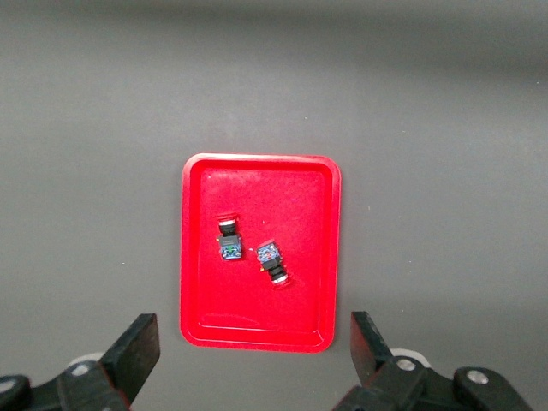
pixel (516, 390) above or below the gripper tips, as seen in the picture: Below
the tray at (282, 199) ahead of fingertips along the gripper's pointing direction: 421mm
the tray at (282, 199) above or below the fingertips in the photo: Above
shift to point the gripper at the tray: Right: 21mm; up: 43mm
